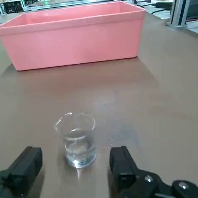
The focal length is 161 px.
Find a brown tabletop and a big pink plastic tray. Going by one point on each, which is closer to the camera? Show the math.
Brown tabletop: at (177, 107), depth ≈ 22.9 cm
Big pink plastic tray: at (73, 35), depth ≈ 34.1 cm
Depths: 22.9 < 34.1
Closer: brown tabletop
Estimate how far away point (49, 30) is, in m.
0.332
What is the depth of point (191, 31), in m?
0.523
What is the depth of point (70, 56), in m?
0.373
